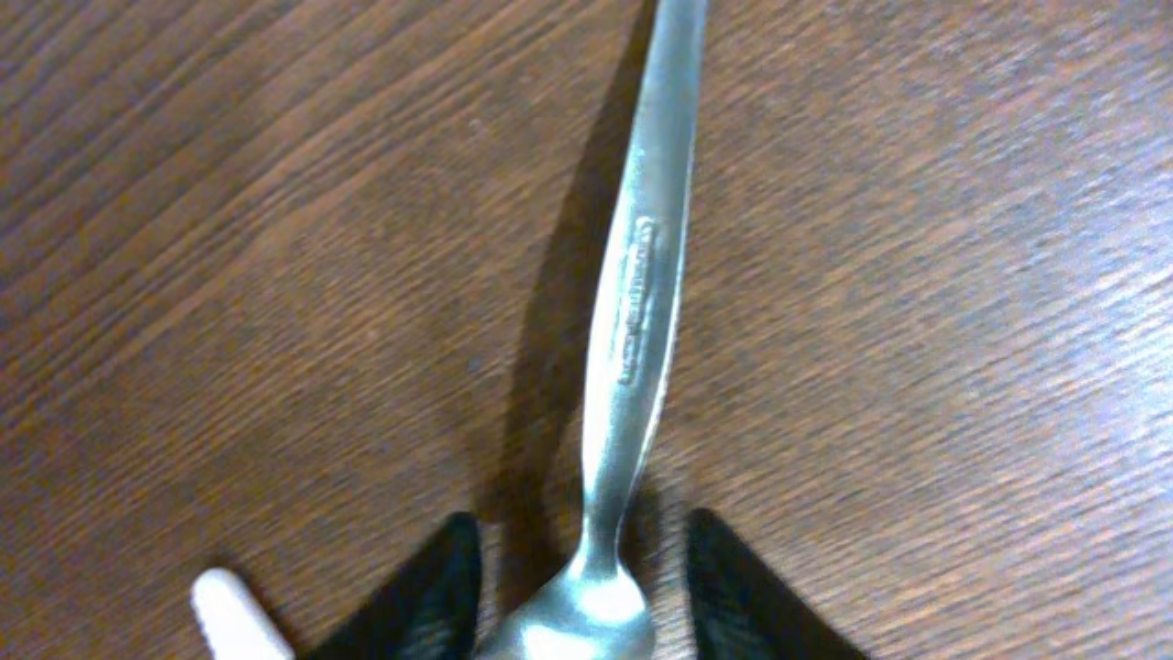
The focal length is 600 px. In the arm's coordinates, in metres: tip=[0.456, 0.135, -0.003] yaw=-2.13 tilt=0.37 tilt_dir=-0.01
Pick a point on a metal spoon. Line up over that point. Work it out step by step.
Metal spoon: pixel (583, 620)
Going straight down, the gripper lands at: (582, 541)
Gap right in the picture ≈ 0.001 m
Gap up in the picture ≈ -0.011 m
Picture right, in the arm's axes = (cos(yaw), sin(yaw)) = (cos(-2.13), sin(-2.13)) = (-0.531, -0.848)
Picture up, in the arm's axes = (-sin(yaw), cos(yaw)) = (0.848, -0.531)
Move = gap right · picture right + gap up · picture up = 0.001 · (-0.531, -0.848) + (-0.011) · (0.848, -0.531) = (-0.010, 0.005) m
New position = tip + move = (0.456, 0.135) + (-0.010, 0.005) = (0.446, 0.140) m
Length of the move = √((-0.010)² + 0.005²) = 0.011 m
Lined up already (within 0.02 m)? 0.011 < 0.02, so yes
